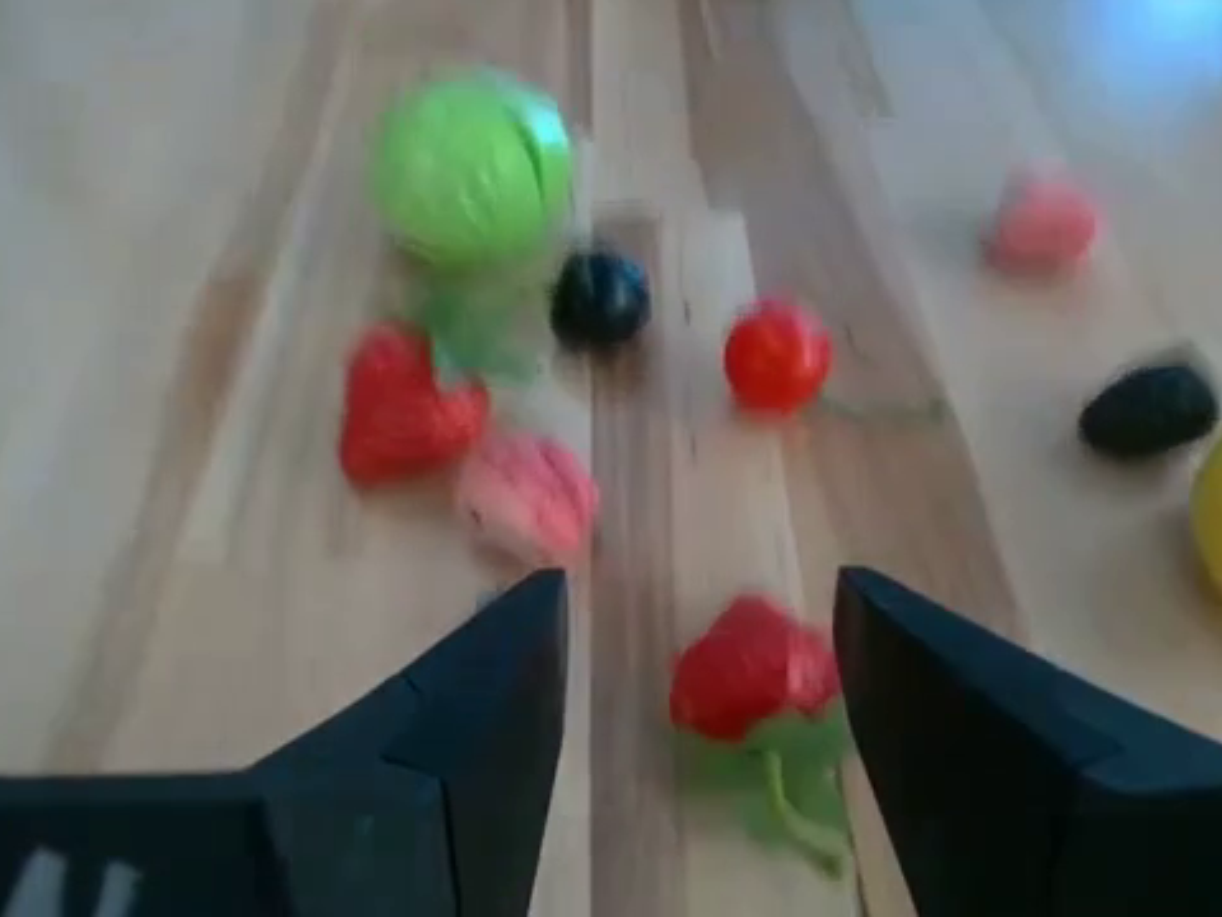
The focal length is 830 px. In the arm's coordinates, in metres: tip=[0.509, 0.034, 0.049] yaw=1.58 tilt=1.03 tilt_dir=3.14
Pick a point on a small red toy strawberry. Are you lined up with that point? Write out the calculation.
Small red toy strawberry: at (757, 714)
Where the gripper would land, going straight down: (697, 691)
Offset right in the picture ≈ 0.009 m
Offset up in the picture ≈ -0.004 m
Picture right, in the arm's axes = (cos(yaw), sin(yaw)) = (cos(1.58), sin(1.58)) = (-0.009, 1.000)
Picture up, in the arm's axes = (-sin(yaw), cos(yaw)) = (-1.000, -0.009)
Move = offset right * picture right + offset up * picture up = 0.009 * (-0.009, 1.000) + (-0.004) * (-1.000, -0.009) = (0.004, 0.009) m
Goal = tip + move = (0.509, 0.034) + (0.004, 0.009) = (0.513, 0.043) m
Length of the move = sqrt(0.004^2 + 0.009^2) = 0.010 m
Lined up (within 0.02 m)? 0.010 < 0.02, so yes
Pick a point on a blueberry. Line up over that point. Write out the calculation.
Blueberry: at (1154, 411)
Where the gripper would land, going straight down: (697, 691)
Offset right in the picture ≈ 0.105 m
Offset up in the picture ≈ 0.068 m
Picture right, in the arm's axes = (cos(yaw), sin(yaw)) = (cos(1.58), sin(1.58)) = (-0.009, 1.000)
Picture up, in the arm's axes = (-sin(yaw), cos(yaw)) = (-1.000, -0.009)
Move = offset right * picture right + offset up * picture up = 0.105 * (-0.009, 1.000) + 0.068 * (-1.000, -0.009) = (-0.069, 0.104) m
Goal = tip + move = (0.509, 0.034) + (-0.069, 0.104) = (0.440, 0.138) m
Length of the move = sqrt((-0.069)^2 + 0.104^2) = 0.125 m
Lined up already (within 0.02 m)? 0.125 >= 0.02, so no
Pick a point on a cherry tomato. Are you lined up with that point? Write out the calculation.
Cherry tomato: at (780, 347)
Where the gripper would land, going straight down: (697, 691)
Offset right in the picture ≈ 0.023 m
Offset up in the picture ≈ 0.080 m
Picture right, in the arm's axes = (cos(yaw), sin(yaw)) = (cos(1.58), sin(1.58)) = (-0.009, 1.000)
Picture up, in the arm's axes = (-sin(yaw), cos(yaw)) = (-1.000, -0.009)
Move = offset right * picture right + offset up * picture up = 0.023 * (-0.009, 1.000) + 0.080 * (-1.000, -0.009) = (-0.080, 0.022) m
Goal = tip + move = (0.509, 0.034) + (-0.080, 0.022) = (0.429, 0.056) m
Length of the move = sqrt((-0.080)^2 + 0.022^2) = 0.083 m
Lined up (within 0.02 m)? 0.083 >= 0.02, so no
